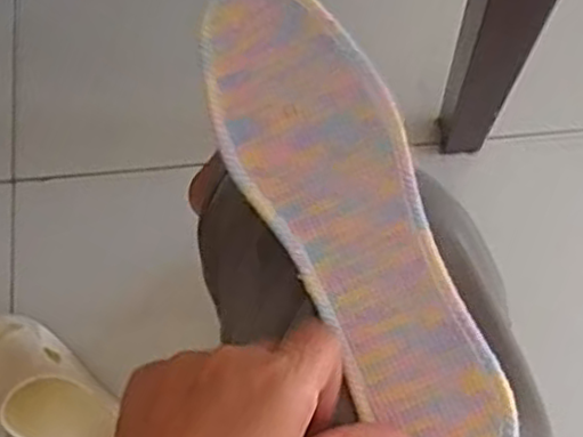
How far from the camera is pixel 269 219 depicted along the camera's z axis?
0.36 meters

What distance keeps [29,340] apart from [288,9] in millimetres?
630

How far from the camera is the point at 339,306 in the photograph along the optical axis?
1.122 ft

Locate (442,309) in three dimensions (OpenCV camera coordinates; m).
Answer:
(0.063, 0.038, 0.331)

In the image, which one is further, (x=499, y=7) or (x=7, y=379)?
(x=7, y=379)

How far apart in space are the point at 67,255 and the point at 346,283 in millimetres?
712

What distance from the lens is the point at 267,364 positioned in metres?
0.28

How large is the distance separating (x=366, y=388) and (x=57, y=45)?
2.677ft

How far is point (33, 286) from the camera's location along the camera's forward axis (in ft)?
3.14

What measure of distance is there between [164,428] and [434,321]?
0.12 meters

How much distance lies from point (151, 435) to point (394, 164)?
156 millimetres

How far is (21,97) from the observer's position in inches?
39.88

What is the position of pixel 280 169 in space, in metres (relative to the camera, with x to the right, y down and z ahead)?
(-0.005, -0.023, 0.361)

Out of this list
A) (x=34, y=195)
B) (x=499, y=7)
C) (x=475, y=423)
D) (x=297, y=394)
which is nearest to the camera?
(x=297, y=394)

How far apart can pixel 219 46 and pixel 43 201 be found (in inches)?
26.24

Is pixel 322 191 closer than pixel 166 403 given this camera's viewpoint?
No

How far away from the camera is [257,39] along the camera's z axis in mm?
376

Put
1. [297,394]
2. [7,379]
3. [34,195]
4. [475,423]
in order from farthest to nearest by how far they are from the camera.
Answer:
1. [34,195]
2. [7,379]
3. [475,423]
4. [297,394]

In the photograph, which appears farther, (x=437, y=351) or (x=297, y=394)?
(x=437, y=351)

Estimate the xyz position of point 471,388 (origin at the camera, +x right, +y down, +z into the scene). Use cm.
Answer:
(7.3, 6.9, 32.0)

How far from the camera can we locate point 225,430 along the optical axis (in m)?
0.28

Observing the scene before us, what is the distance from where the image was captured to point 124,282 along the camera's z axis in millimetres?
992

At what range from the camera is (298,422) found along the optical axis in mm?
283
